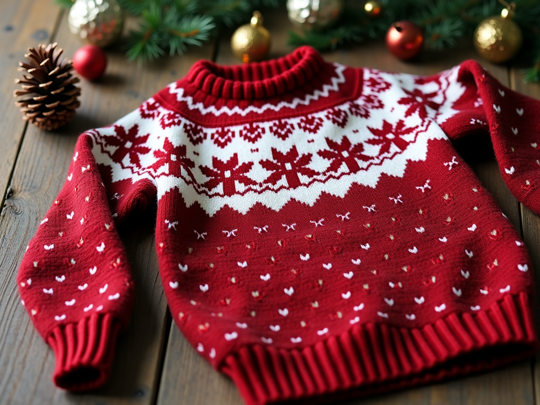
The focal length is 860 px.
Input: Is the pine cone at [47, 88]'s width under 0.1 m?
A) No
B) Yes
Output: B)
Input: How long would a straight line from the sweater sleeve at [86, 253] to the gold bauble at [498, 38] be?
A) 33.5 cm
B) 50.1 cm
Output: B)
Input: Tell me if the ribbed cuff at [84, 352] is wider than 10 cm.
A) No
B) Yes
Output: A)
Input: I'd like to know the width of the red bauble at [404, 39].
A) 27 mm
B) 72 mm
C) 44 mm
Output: C)
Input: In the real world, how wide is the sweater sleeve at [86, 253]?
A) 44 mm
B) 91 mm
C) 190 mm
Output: B)
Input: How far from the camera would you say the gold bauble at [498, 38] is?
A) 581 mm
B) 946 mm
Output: B)
